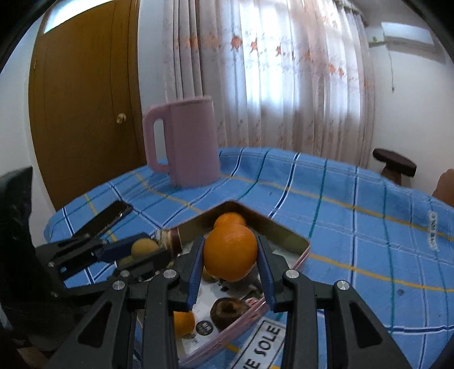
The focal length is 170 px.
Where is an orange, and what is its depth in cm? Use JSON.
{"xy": [230, 249], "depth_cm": 9.8}
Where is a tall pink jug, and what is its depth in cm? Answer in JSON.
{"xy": [189, 130], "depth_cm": 36.0}
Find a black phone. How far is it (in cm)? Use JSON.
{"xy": [119, 209], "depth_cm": 33.2}
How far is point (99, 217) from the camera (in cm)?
30.9
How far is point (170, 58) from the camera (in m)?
0.671
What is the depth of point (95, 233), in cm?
26.5
